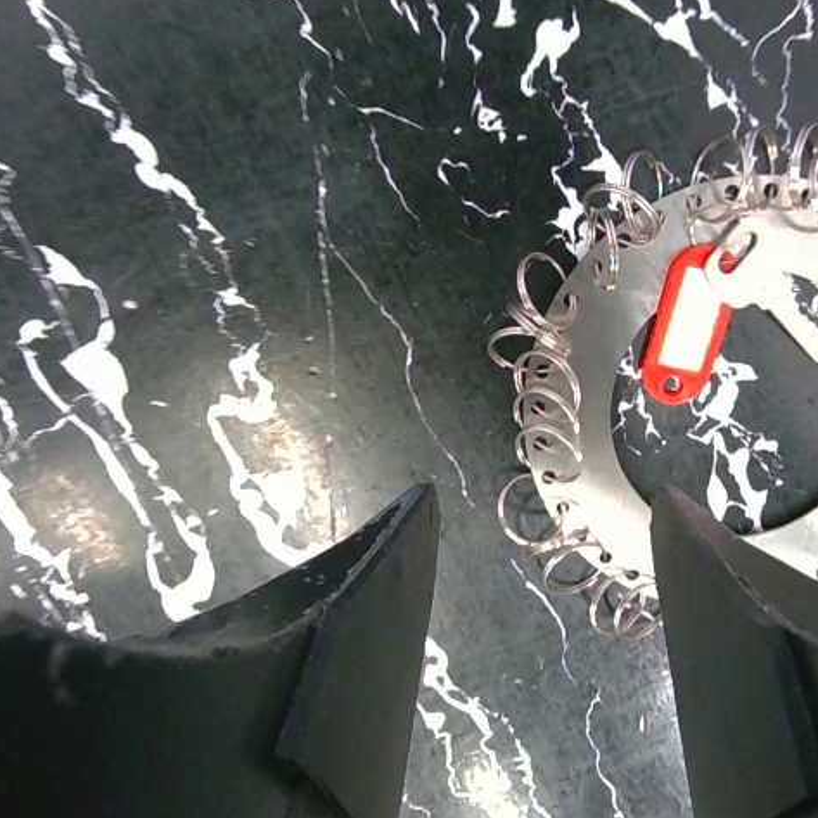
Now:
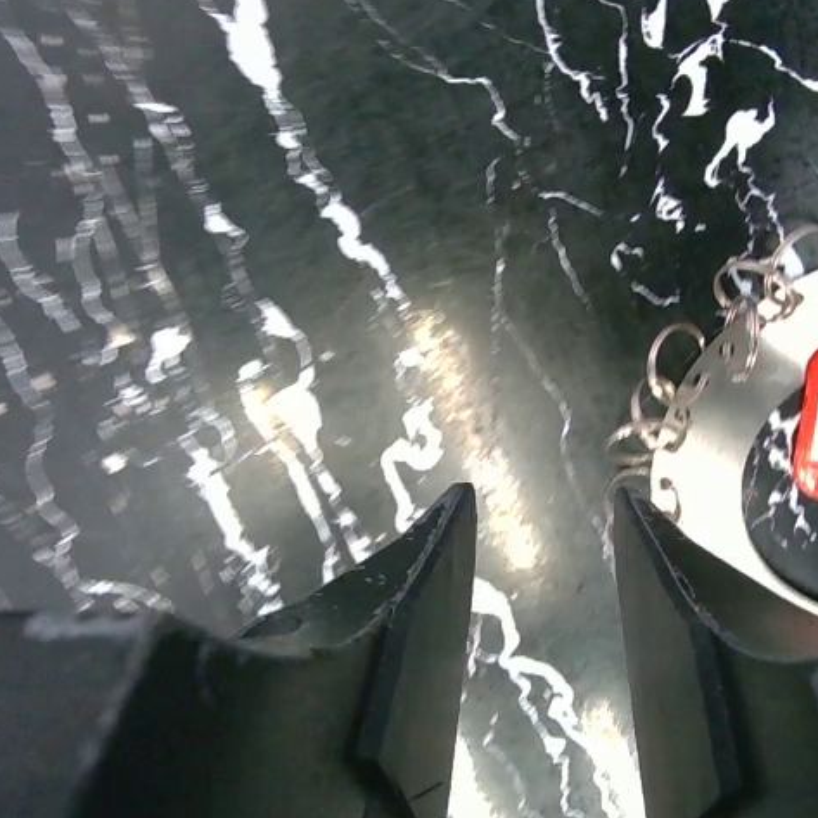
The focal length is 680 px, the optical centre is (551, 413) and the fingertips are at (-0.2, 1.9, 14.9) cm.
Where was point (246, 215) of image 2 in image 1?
[13, 144]
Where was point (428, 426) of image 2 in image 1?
[257, 374]
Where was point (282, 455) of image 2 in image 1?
[84, 428]
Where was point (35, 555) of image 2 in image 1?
out of view
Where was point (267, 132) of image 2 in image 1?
[35, 45]
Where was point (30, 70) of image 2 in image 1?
out of view
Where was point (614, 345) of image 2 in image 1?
[450, 263]
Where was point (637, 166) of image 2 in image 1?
[454, 78]
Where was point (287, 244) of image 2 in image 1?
[69, 177]
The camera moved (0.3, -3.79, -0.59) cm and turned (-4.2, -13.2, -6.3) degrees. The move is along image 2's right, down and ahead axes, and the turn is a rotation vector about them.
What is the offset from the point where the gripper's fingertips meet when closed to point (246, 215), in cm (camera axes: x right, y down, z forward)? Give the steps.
In image 1: (13, 144)
Lens distortion: small
With the camera's turn undone = (13, 144) rotated by (4.2, 13.2, 6.3) degrees = (249, 81)
Shift in y = 81 − 215 = -134 px
Pixels from centre = 81 − 413 = -332 px
Depth = (focal length × move down − pixels from centre × move ahead) / shift = (680 × (-3.79) − (-332) × (-0.59)) / (-134) = (-2577.2 − 195.88) / (-134) = -2773.08 / (-134) = 20.7 cm
Right of the camera = (x − centre x) × depth / focal length = (246 − 551) × 20.7 / 680 = -9.3 cm
Down from the camera = (y − centre y) × depth / focal length = (215 − 413) × 20.7 / 680 = -6.0 cm
From the fingertips = (right, down, depth) − fingertips = (-9.3, -6.0, 20.7) − (-0.2, 1.9, 14.9) = (-9.1, -7.9, 5.8) cm
Between the fingers? no
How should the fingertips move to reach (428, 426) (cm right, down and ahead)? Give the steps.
In image 1: (257, 374)
Lens distortion: small
With the camera's turn undone = (257, 374) rotated by (4.2, 13.2, 6.3) degrees = (435, 306)
Shift in y = 306 − 426 = -120 px
Pixels from centre = 306 − 413 = -107 px
Depth = (focal length × move down − pixels from centre × move ahead) / shift = (680 × (-3.79) − (-107) × (-0.59)) / (-120) = (-2577.2 − 63.13) / (-120) = -2640.33 / (-120) = 22.0 cm
Right of the camera = (x − centre x) × depth / focal length = (428 − 551) × 22.0 / 680 = -4.0 cm
Down from the camera = (y − centre y) × depth / focal length = (426 − 413) × 22.0 / 680 = 0.4 cm
From the fingertips = (right, down, depth) − fingertips = (-4.0, 0.4, 22.0) − (-0.2, 1.9, 14.9) = (-3.8, -1.5, 7.1) cm
Between the fingers? no
